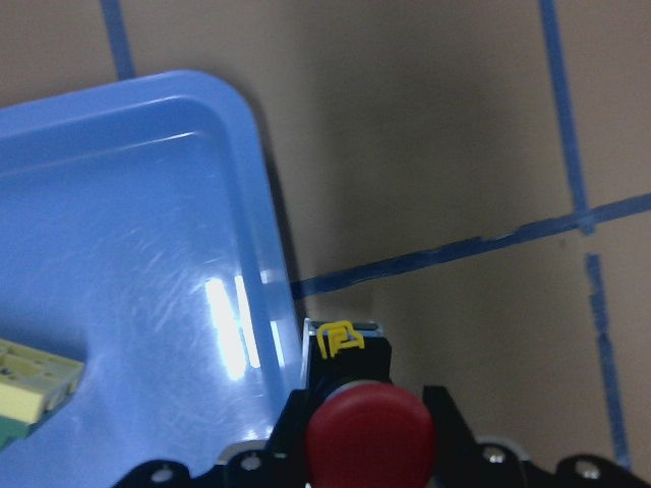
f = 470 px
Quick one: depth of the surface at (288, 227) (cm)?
Around 26.8 cm.

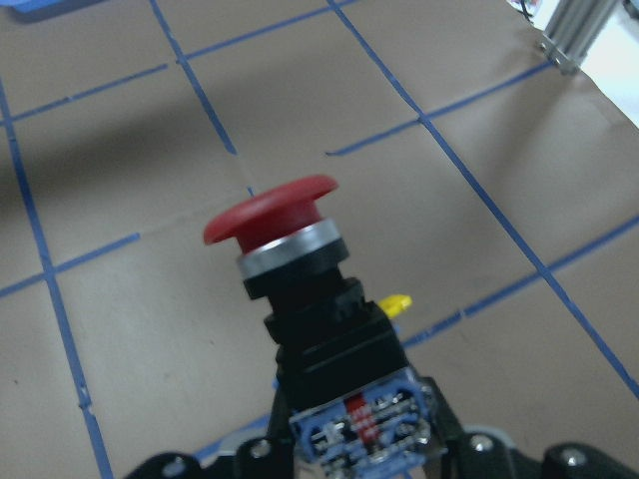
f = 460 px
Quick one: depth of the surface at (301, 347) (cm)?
Around 13.3 cm.

